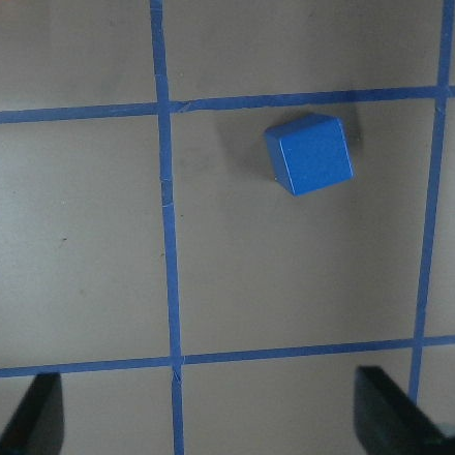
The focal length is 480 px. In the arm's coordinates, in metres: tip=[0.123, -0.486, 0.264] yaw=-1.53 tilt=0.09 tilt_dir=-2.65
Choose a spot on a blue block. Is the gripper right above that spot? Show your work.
Blue block: at (308, 152)
Spot straight below the gripper: (170, 213)
Offset right in the picture ≈ 0.102 m
Offset up in the picture ≈ 0.056 m
Picture right, in the arm's axes = (cos(yaw), sin(yaw)) = (cos(-1.53), sin(-1.53)) = (0.041, -0.999)
Picture up, in the arm's axes = (-sin(yaw), cos(yaw)) = (0.999, 0.041)
Move = offset right × picture right + offset up × picture up = 0.102 × (0.041, -0.999) + 0.056 × (0.999, 0.041) = (0.060, -0.100) m
New position = tip + move = (0.123, -0.486) + (0.060, -0.100) = (0.183, -0.586) m
Length of the move = √(0.060² + (-0.100)²) = 0.117 m
Lined up (within 0.02 m)? 0.117 ≥ 0.02, so no
